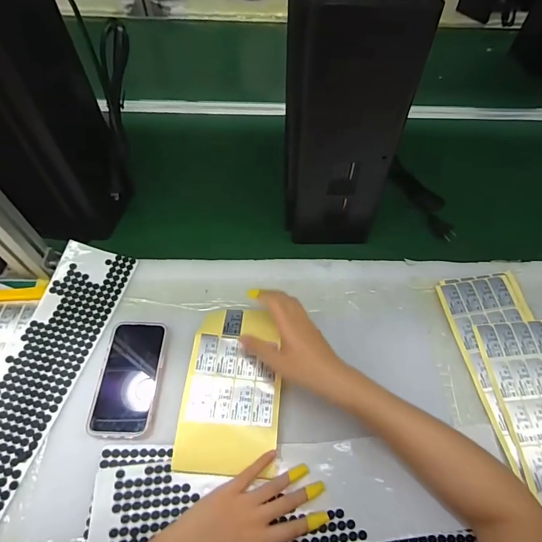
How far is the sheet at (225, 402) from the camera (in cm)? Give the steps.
Edges: (238, 309), (222, 475)
Real size ≈ 21.6 cm
Size in pixels = √((238 − 222)² + (475 − 309)²) = 167 px
Focal length ≈ 360 px
Depth = focal length × real size / size in pixels = 360 × 21.6 / 167 = 46.6 cm
